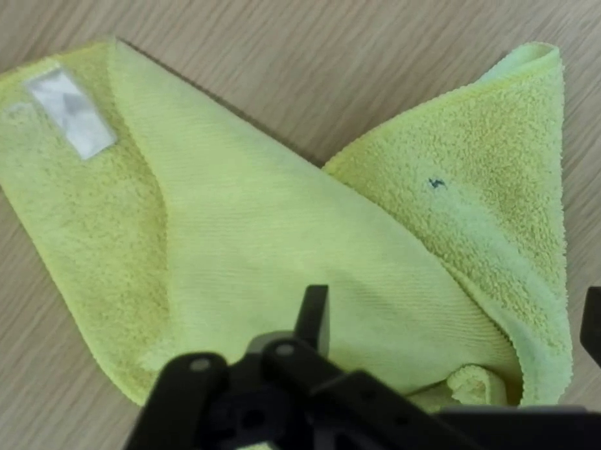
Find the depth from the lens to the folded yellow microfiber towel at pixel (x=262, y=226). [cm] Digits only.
18.7

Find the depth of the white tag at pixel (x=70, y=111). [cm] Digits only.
20.1

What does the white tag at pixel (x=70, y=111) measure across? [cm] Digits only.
1.8

